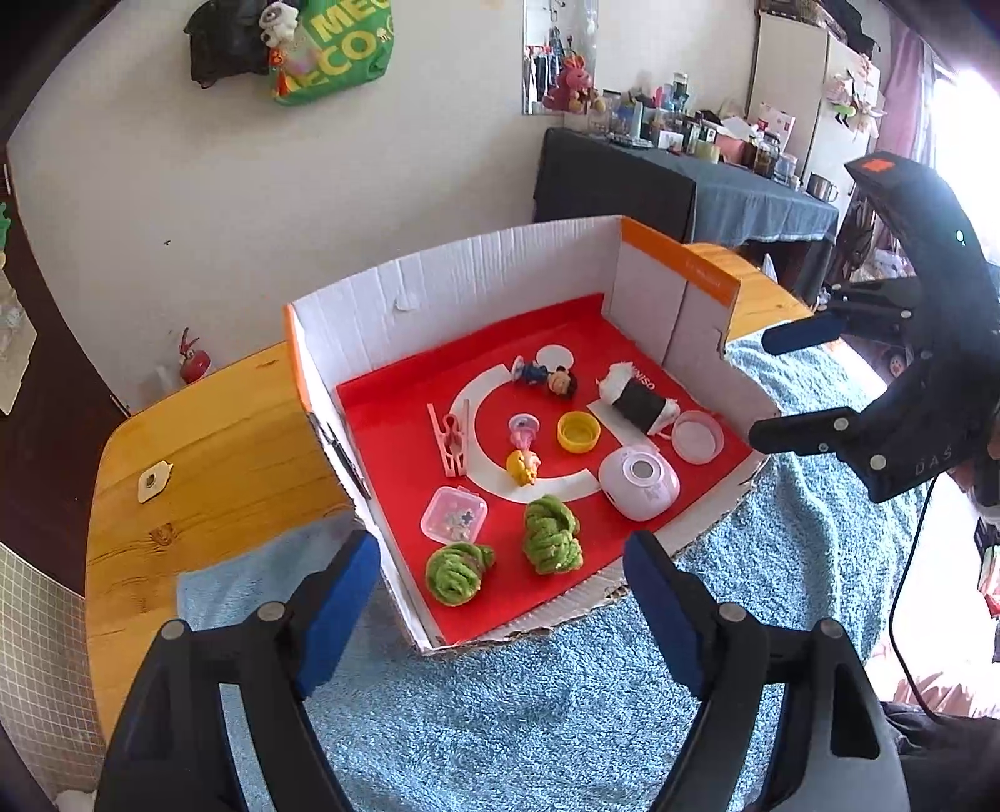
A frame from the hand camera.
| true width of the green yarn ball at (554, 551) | 3.0 centimeters. |
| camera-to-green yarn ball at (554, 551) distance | 18.8 centimeters. |
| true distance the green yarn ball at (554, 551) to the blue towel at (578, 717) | 9.9 centimeters. |
